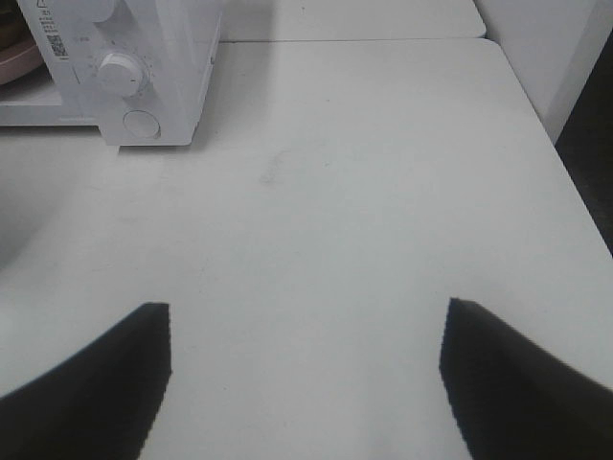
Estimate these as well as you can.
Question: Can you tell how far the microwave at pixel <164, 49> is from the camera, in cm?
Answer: It's roughly 43.6 cm from the lens.

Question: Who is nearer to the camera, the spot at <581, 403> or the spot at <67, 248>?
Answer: The spot at <581, 403> is nearer the lens.

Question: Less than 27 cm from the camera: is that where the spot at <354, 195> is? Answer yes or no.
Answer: no

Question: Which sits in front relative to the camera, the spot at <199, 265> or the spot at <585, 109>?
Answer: Looks like the spot at <199, 265>.

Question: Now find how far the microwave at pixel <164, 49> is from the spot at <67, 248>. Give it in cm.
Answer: roughly 20.5 cm

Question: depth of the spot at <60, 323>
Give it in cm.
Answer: 39.9 cm from the camera.

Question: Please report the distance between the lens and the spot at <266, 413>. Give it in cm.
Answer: Its depth is about 34.8 cm.

